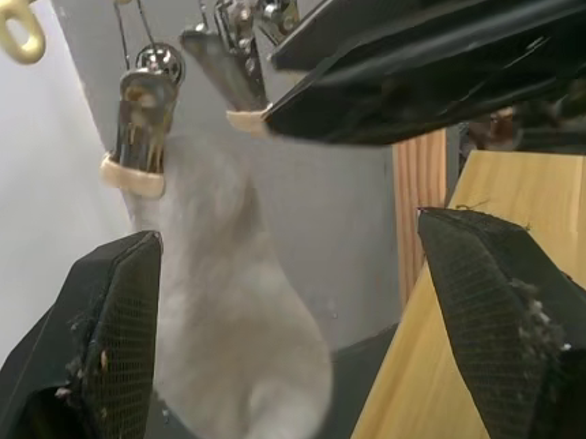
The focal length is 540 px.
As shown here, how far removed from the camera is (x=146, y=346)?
0.286 feet

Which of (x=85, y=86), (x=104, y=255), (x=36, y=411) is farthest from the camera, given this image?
(x=85, y=86)

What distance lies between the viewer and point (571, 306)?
2.79 inches

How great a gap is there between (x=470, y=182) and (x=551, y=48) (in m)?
0.424

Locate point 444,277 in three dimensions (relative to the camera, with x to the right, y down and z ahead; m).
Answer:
(0.027, 0.010, 0.098)

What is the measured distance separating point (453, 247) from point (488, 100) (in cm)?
4.1

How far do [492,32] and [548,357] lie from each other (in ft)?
0.229

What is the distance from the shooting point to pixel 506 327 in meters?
0.074

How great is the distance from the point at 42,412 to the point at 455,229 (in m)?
0.069

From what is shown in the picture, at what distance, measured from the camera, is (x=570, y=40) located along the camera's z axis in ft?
0.365

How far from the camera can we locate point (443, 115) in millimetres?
119

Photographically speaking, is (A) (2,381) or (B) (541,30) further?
(B) (541,30)

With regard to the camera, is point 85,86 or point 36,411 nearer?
point 36,411

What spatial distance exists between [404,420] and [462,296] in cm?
25.4

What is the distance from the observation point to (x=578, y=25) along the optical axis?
0.110m

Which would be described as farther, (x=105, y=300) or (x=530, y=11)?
(x=530, y=11)

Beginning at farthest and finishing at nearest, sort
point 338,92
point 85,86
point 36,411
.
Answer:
point 85,86 → point 338,92 → point 36,411

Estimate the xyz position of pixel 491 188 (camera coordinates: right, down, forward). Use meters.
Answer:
(0.180, -0.028, 0.501)

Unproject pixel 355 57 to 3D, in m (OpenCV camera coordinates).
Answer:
(0.013, -0.034, 0.114)

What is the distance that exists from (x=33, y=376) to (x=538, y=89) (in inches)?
4.33

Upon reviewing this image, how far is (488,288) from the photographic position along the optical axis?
7.9 cm

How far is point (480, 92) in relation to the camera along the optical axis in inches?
4.58

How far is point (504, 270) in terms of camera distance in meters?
0.077
